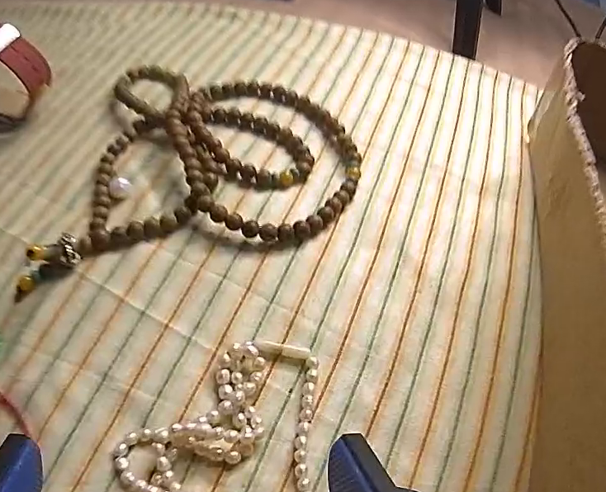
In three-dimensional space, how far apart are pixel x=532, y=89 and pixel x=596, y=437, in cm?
23.8 cm

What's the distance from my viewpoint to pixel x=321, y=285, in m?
0.179 m

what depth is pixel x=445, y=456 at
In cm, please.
14.8 cm

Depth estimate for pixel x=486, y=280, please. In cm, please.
19.0 cm

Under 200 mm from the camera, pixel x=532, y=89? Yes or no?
no

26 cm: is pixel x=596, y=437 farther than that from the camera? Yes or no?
no

